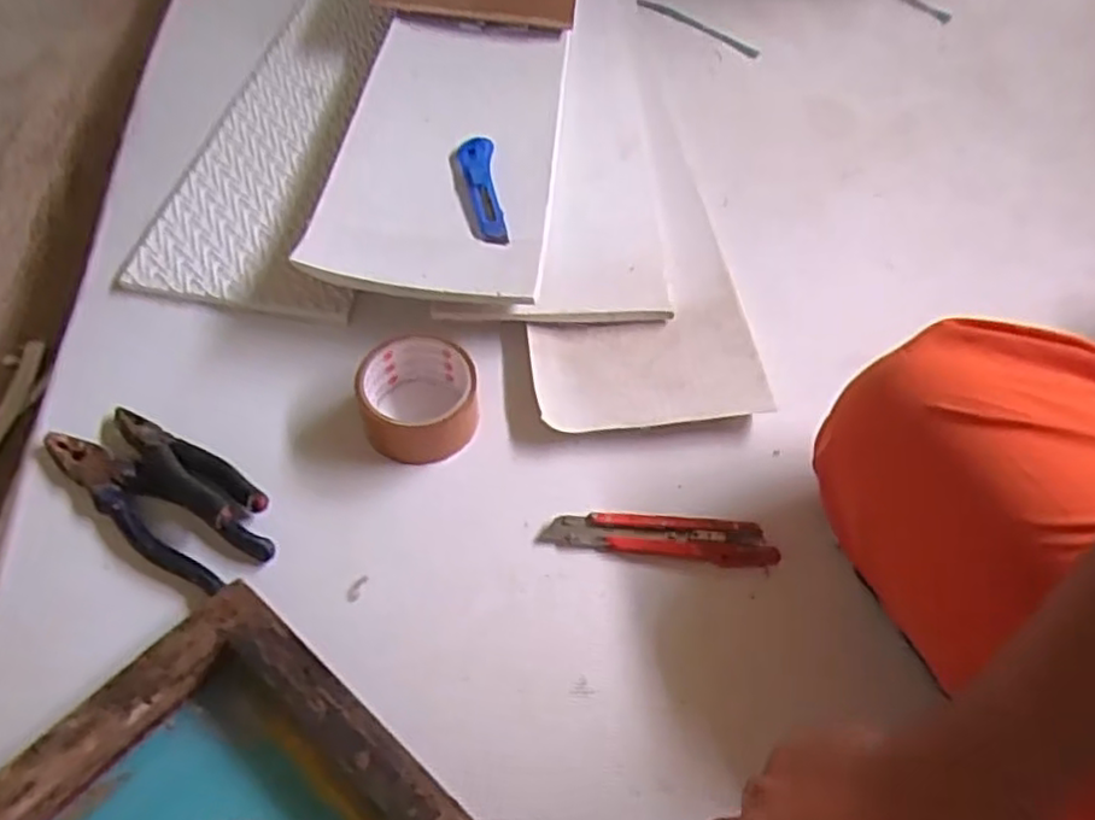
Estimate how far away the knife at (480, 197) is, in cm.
70.8
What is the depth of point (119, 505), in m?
0.56
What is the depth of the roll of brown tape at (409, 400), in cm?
60.2
